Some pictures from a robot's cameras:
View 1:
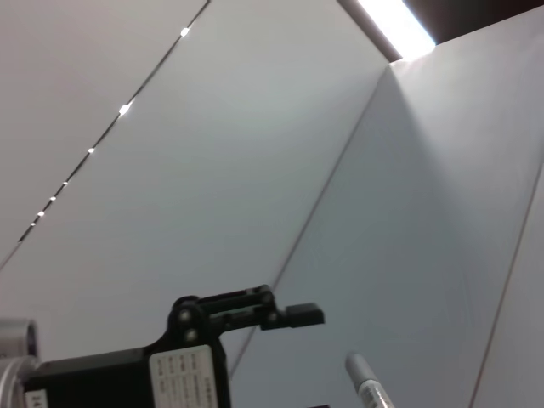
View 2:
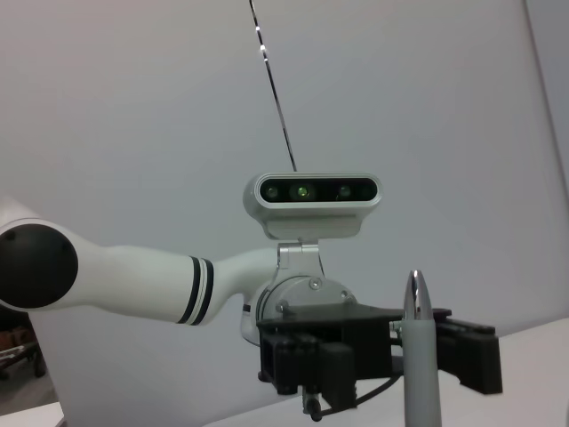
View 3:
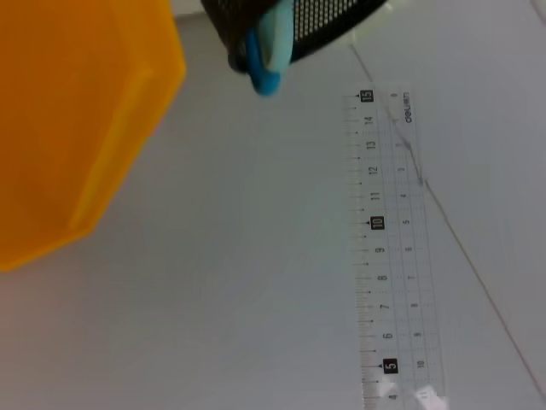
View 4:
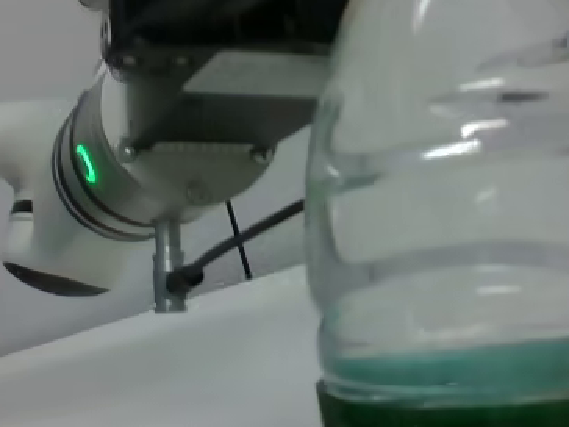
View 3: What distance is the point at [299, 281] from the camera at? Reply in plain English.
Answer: The camera is 390 mm from the point at [299, 281].
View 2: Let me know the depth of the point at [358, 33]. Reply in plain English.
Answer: 771 mm from the camera.
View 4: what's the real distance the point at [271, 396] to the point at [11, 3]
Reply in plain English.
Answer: ~345 mm
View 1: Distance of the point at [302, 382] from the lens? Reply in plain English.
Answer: About 724 mm.
